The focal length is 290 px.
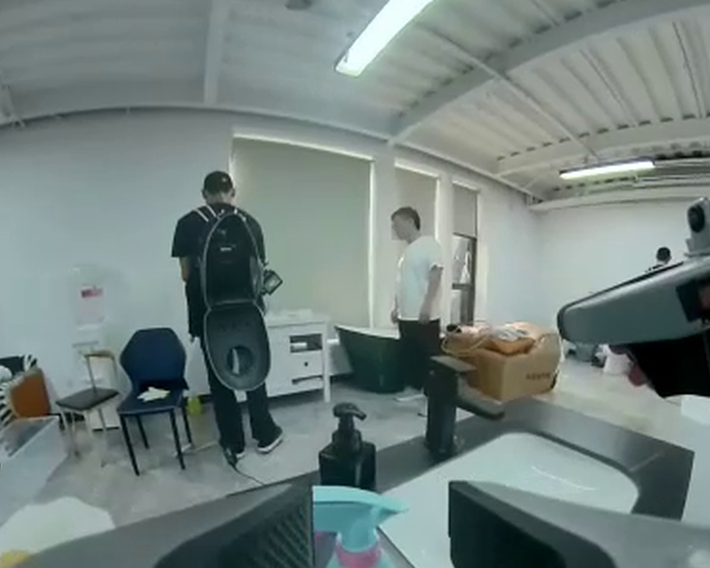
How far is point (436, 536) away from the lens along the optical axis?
25.8 cm

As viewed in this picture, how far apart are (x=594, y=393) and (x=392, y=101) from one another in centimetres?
354.7

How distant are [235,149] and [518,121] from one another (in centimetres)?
281.3

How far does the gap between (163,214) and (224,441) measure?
191.6cm

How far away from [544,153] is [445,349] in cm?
272.6

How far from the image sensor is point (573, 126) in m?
2.470

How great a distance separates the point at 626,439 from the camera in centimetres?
40.5

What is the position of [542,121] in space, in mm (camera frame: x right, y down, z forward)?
(1879, -1786, 2541)

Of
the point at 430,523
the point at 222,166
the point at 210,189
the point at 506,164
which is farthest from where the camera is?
the point at 506,164

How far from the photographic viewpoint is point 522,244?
437.5 cm

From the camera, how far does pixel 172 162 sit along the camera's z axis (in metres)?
2.300

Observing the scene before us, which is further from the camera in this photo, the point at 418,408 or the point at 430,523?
the point at 418,408

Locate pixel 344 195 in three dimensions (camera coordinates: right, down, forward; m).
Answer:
(-0.117, -0.961, 3.127)

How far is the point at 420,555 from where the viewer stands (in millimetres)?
232

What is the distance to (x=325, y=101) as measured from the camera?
2.658 metres

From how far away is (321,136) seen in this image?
9.650ft

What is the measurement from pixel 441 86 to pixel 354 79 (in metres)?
0.756

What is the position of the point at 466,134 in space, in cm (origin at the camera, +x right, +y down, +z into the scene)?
(123.8, -177.1, 310.0)

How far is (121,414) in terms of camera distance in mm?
1261

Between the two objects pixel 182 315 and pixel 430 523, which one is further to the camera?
pixel 182 315

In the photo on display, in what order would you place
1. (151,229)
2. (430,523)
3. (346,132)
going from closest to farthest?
(430,523)
(151,229)
(346,132)

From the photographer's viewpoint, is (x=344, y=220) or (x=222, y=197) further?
(x=344, y=220)

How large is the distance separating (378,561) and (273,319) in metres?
2.313
